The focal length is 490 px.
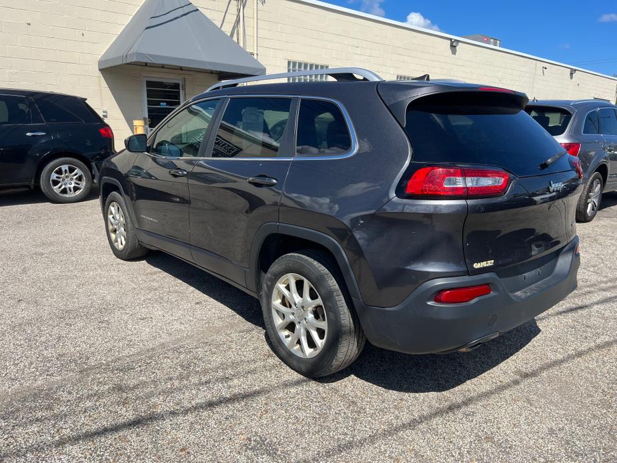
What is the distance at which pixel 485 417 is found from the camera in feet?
8.88

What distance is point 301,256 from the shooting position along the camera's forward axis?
9.73 feet

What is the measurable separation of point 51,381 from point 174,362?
735mm

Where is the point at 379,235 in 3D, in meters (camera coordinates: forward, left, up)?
(2.53, -0.37, -0.02)

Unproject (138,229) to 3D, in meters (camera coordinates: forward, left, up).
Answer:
(4.87, 1.70, 0.02)

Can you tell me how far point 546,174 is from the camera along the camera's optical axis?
286 cm

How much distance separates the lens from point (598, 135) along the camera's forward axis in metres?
7.11

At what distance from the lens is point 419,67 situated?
17516 millimetres

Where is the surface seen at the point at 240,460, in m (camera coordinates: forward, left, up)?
(2.36, 0.33, -1.11)

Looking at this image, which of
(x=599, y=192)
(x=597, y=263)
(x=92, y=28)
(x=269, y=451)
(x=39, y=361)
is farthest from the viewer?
(x=92, y=28)

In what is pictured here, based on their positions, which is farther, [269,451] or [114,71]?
[114,71]

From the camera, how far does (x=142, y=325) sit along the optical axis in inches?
151

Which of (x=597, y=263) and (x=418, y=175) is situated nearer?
(x=418, y=175)

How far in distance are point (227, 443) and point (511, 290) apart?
171 centimetres

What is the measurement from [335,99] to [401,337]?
147 cm

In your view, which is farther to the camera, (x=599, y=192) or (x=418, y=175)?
(x=599, y=192)

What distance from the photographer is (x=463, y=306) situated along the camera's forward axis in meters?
2.47

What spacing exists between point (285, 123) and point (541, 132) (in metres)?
1.69

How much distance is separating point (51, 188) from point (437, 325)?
7792 millimetres

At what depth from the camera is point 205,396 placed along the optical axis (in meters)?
2.88

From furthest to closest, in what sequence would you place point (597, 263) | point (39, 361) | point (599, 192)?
point (599, 192) > point (597, 263) > point (39, 361)

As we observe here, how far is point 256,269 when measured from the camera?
3387 millimetres

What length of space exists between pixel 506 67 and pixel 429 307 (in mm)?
21525
